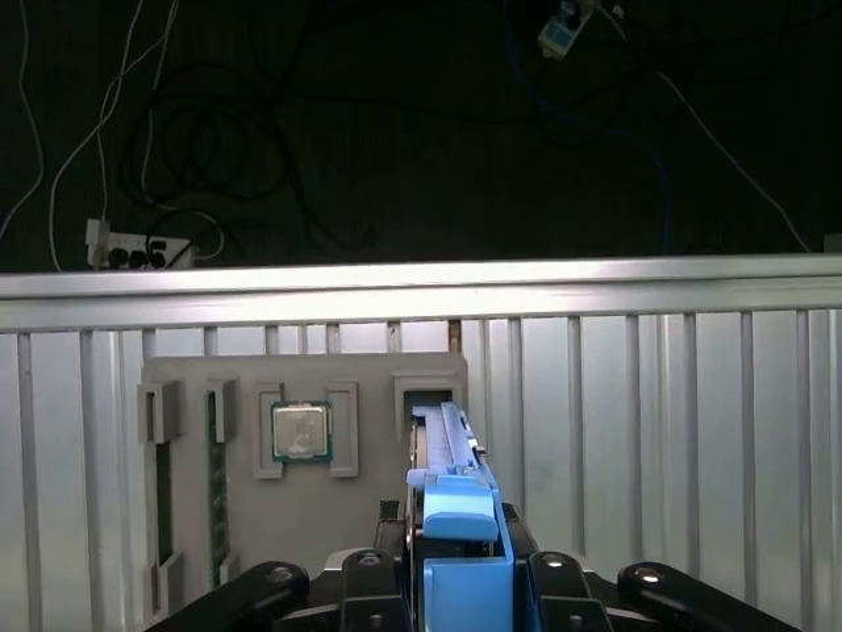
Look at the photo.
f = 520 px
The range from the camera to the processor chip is 32.2 cm.
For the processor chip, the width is 3.5 cm.
